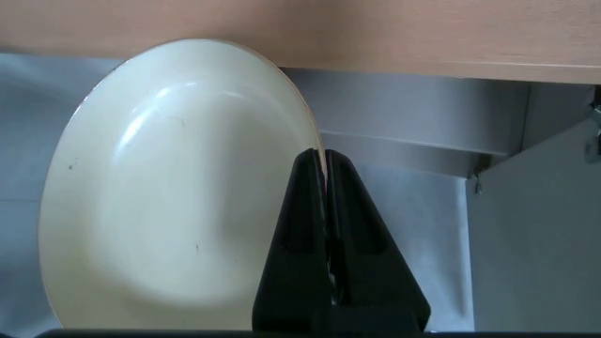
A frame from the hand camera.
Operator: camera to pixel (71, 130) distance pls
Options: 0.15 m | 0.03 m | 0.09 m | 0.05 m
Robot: 0.15 m
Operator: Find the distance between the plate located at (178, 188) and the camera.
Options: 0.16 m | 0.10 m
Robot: 0.16 m
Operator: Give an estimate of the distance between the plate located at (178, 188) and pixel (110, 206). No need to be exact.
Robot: 0.04 m
